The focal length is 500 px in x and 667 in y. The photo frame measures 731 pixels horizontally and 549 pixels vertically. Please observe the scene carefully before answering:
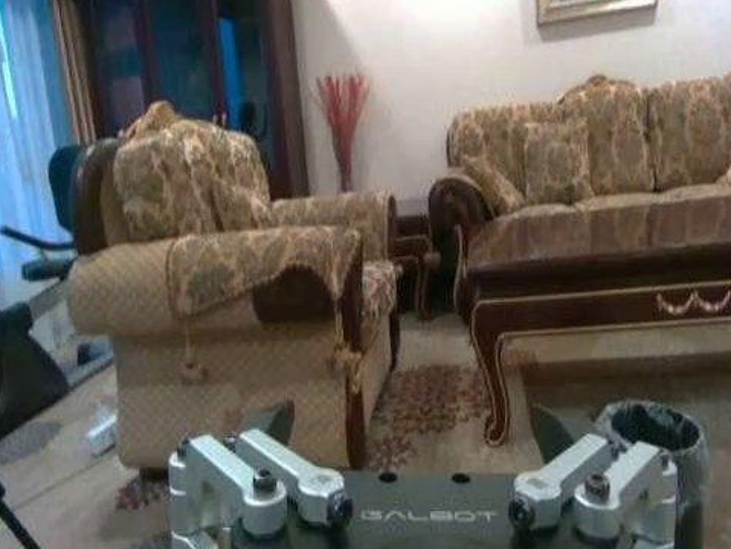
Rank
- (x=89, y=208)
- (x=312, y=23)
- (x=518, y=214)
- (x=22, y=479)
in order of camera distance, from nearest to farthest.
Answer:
(x=89, y=208) < (x=22, y=479) < (x=518, y=214) < (x=312, y=23)

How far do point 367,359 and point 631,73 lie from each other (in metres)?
2.580

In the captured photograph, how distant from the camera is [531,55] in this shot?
3346 millimetres

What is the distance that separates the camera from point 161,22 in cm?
351.7

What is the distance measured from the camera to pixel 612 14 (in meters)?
3.198

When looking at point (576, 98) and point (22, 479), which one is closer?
point (22, 479)

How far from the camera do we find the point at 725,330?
2260mm

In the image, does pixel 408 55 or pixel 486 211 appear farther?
pixel 408 55

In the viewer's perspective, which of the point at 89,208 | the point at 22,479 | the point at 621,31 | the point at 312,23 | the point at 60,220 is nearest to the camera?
the point at 89,208

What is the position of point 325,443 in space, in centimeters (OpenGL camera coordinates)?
(-12.6, -40.8, -163.3)

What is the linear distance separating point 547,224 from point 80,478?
2.057 metres

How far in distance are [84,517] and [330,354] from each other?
0.969 m

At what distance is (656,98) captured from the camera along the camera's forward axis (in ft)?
9.839

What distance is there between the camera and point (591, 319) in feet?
5.253

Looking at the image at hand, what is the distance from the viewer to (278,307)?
1498mm

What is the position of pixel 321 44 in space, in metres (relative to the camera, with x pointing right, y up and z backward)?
(-0.324, 1.285, -3.648)

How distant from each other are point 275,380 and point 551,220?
4.597 feet

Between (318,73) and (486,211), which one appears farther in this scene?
(318,73)

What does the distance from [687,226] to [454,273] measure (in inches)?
49.53

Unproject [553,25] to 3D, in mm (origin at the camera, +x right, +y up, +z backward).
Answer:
(1292, 1289, -3288)

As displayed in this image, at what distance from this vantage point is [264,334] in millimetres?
1670

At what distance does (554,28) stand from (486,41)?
466 millimetres

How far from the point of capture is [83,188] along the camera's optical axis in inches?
67.03
